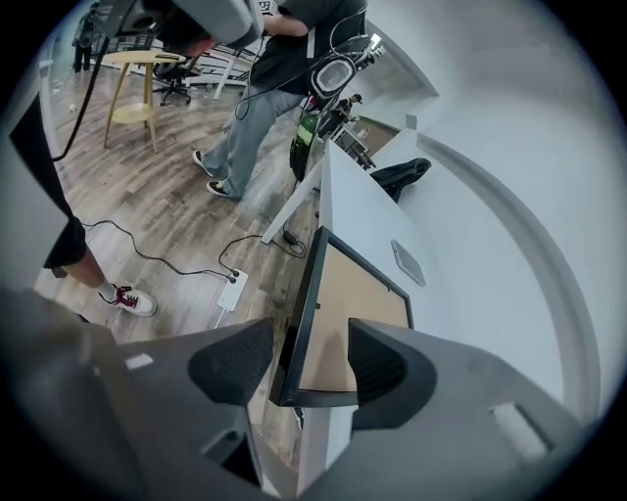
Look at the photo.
(1) How far do you reckon point (334, 248) is from point (269, 272)?
(A) 0.58 m
(B) 0.84 m
(C) 1.22 m
Solution: B
(2) Compared with point (334, 248), is point (297, 262) farther from the camera?
(A) No
(B) Yes
Solution: B
(3) Is point (265, 172) more in the foreground than point (269, 272)?
(A) No
(B) Yes
Solution: A
(4) I wonder if point (397, 173) is further away from the camera than point (198, 319).
(A) No
(B) Yes
Solution: B
